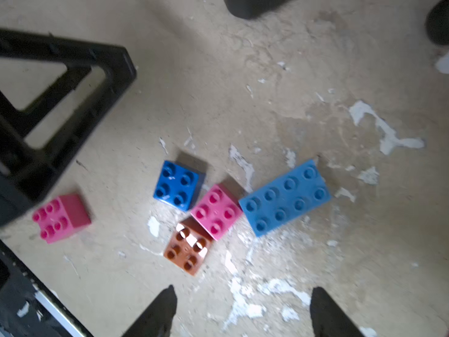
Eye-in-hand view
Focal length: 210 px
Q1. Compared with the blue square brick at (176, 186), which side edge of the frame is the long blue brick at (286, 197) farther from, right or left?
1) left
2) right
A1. 1

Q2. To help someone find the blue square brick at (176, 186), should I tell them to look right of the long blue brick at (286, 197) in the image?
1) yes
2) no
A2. 2

